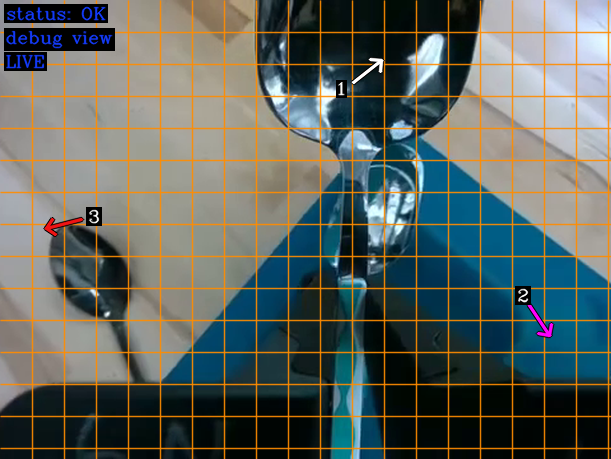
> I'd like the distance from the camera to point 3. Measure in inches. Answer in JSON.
{"estimate_in": 9.8}
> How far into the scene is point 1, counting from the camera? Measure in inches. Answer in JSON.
{"estimate_in": 4.2}
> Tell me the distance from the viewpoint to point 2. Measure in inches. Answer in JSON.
{"estimate_in": 7.4}
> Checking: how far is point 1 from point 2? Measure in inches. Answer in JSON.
{"estimate_in": 6.1}
